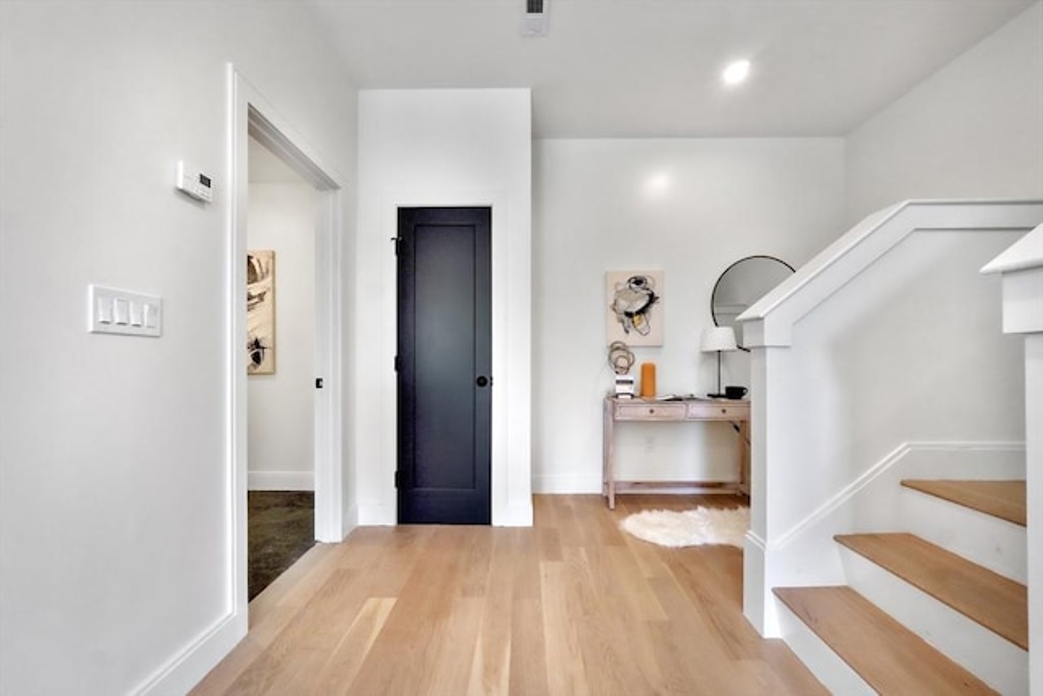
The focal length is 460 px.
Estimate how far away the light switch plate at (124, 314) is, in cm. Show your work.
Endpoints: (87, 309), (161, 314)
Physical size ≈ 20.8 cm
Size in pixels = sqrt((161 - 87)^2 + (314 - 309)^2) = 74 px
Distance from the camera = focal length * physical size / size in pixels = 460 * 20.8 / 74 = 129.3 cm
